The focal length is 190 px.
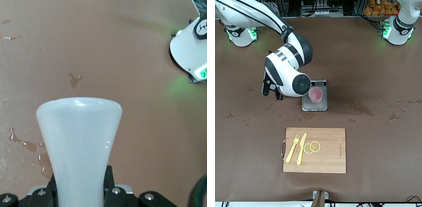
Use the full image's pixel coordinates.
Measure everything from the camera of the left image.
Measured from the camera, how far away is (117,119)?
126 mm

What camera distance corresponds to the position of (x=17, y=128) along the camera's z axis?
13.41 inches

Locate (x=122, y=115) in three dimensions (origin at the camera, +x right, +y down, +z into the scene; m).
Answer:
(0.041, 0.027, 0.421)

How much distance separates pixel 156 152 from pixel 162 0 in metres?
0.592

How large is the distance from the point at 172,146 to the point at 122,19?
1.311ft

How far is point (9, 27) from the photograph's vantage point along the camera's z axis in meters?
0.425

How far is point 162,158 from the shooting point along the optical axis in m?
0.431

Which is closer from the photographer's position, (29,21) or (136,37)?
(29,21)

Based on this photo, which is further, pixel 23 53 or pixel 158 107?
pixel 158 107

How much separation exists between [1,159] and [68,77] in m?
0.215

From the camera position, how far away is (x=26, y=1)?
1.564 feet

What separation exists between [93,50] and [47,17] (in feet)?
0.472

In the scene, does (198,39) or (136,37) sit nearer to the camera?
(198,39)

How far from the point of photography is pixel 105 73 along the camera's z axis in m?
0.474

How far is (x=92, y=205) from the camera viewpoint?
10.9 centimetres

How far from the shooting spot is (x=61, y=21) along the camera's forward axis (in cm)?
49.2

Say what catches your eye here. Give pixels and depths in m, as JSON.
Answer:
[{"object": "sauce bottle", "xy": [79, 135], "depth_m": 0.111}]

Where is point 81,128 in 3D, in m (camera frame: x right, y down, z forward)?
(-0.013, 0.015, 0.112)
